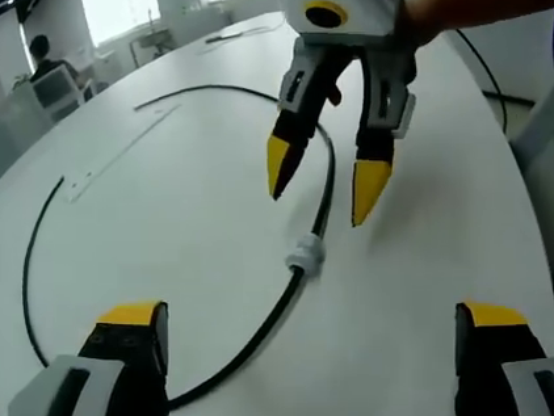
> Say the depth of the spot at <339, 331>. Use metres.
roughly 0.170 m
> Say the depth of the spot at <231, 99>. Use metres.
roughly 0.478 m
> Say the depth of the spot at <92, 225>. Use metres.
roughly 0.295 m
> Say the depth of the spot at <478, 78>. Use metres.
roughly 1.737 m
